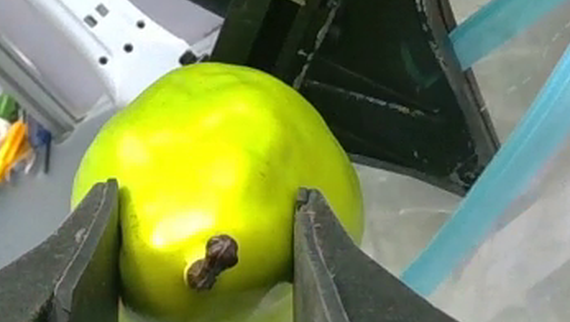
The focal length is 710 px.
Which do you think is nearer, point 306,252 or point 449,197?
point 306,252

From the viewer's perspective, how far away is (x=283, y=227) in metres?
0.14

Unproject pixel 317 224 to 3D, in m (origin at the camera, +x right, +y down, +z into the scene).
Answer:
(0.005, 0.010, 0.120)

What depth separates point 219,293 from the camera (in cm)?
13.0

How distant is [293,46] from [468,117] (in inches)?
2.42

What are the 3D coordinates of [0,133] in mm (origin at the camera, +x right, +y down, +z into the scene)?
(-350, -33, 855)

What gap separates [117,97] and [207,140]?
344mm

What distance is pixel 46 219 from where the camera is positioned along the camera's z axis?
0.73 meters

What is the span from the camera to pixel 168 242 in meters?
0.13

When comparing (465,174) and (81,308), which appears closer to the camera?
(81,308)

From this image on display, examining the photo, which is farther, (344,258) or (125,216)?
(125,216)

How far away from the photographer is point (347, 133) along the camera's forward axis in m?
0.24

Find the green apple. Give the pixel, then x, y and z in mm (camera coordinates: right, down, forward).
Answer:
(222,176), at (-12, 3, 134)

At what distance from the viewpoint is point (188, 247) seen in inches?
5.03

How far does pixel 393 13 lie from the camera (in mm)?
211

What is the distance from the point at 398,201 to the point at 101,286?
42.6 centimetres

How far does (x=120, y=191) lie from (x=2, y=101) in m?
0.86

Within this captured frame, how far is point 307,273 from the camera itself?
103mm
